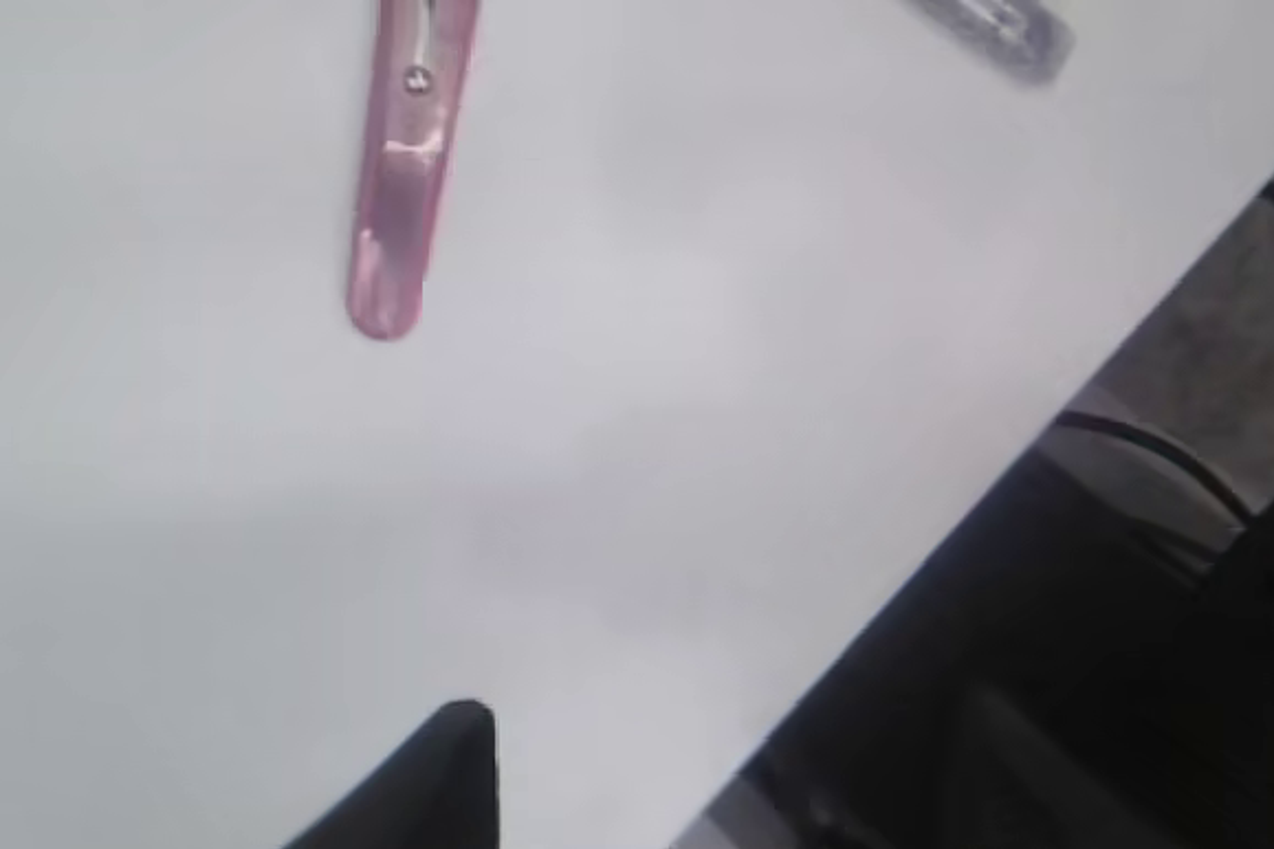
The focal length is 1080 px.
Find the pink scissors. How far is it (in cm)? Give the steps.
Location: (423, 34)
Edges: (363, 161), (446, 171)
Size in the image = sqrt((446 - 363)**2 + (171 - 161)**2) = 84 px
Real size ~ 1.6 cm
Distance from the camera = focal length * real size / size in the image = 1080 * 1.6 / 84 = 20.6 cm
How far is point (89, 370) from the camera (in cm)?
21.8
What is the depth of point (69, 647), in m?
0.23
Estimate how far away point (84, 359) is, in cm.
21.7
